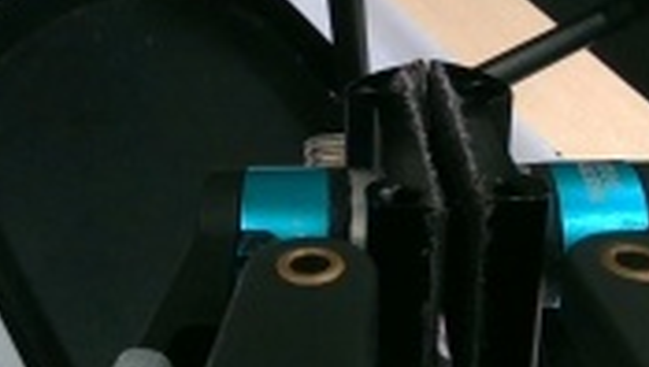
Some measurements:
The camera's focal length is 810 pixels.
- Which is the far one, the spot at (406, 253) or the spot at (172, 135)?
- The spot at (172, 135)
- What is the depth value of the spot at (558, 257)?
- Approximately 0.082 meters
- Along the viewing direction, how far away is the spot at (587, 176)?
- Approximately 0.086 meters
- How much farther from the camera is the spot at (239, 101) than the spot at (584, 198)?
- Approximately 0.262 meters
- How far is the spot at (124, 150) from where the picture was taken?
- Approximately 0.335 meters
- Let me check the distance from the spot at (124, 150) to the spot at (406, 253).
- Approximately 0.269 meters
- What is the true 3D distance from the spot at (558, 257) to the spot at (587, 176)?
- Approximately 0.010 meters
